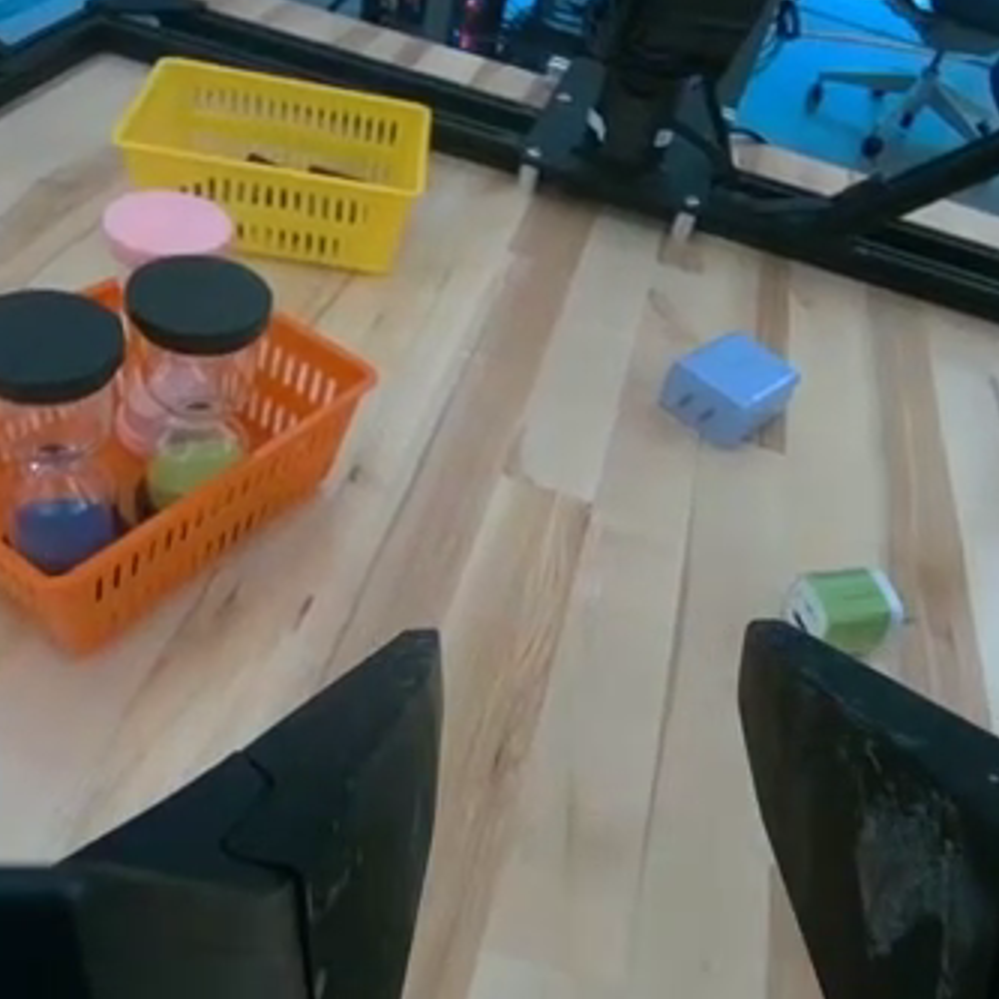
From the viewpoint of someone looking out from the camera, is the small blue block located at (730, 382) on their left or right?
right

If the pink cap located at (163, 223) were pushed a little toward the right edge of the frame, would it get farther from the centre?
no

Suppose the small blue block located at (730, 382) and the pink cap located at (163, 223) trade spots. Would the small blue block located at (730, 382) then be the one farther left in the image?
yes

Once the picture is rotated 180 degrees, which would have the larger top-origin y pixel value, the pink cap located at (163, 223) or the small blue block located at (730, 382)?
the pink cap

